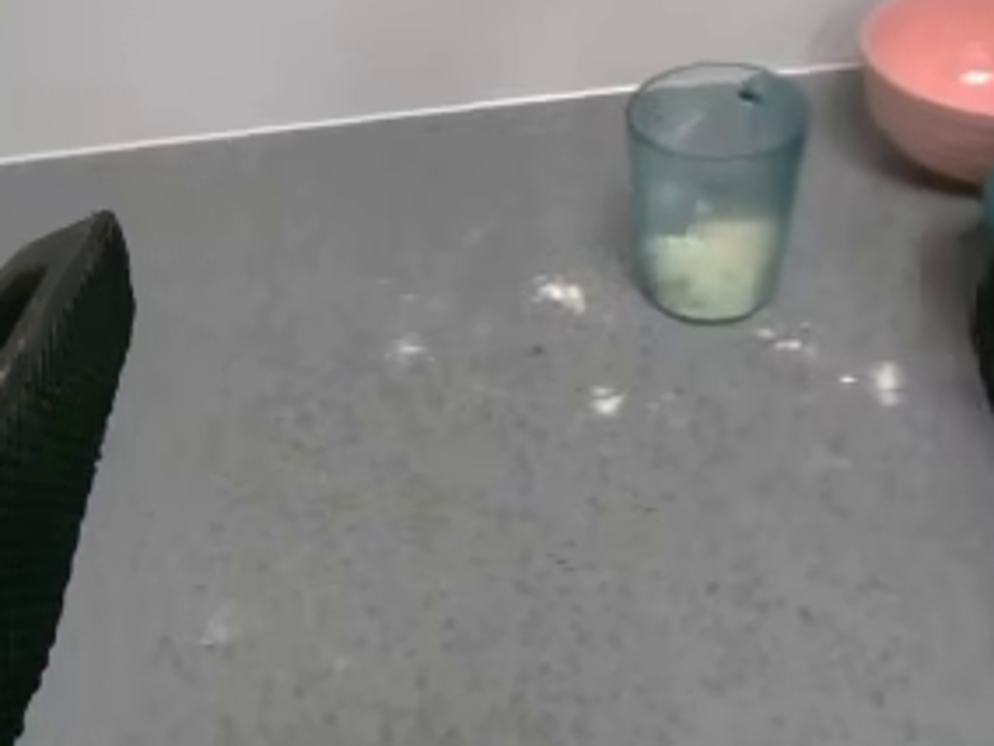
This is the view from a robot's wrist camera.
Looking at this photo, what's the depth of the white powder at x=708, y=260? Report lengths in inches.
About 21.7 in
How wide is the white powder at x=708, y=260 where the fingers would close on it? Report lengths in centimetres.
About 5.8 cm
